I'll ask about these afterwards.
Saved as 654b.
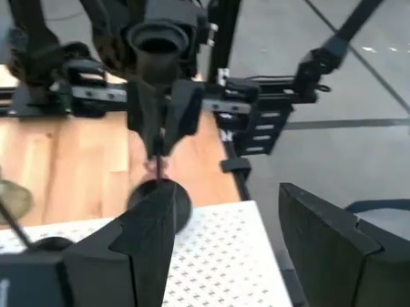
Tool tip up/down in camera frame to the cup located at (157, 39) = up
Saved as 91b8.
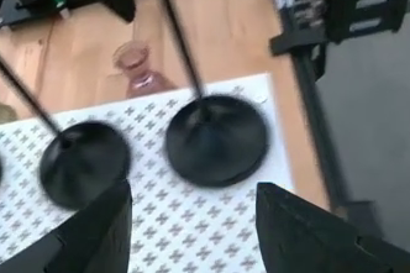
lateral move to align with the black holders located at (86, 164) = left by 60 millimetres
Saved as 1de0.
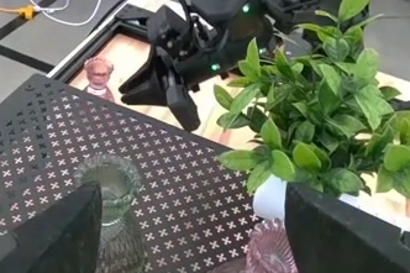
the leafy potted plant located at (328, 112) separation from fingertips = 161 millimetres
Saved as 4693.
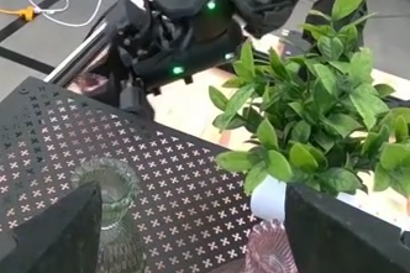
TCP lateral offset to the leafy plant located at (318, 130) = right by 87 millimetres
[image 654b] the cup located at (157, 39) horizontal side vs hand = left
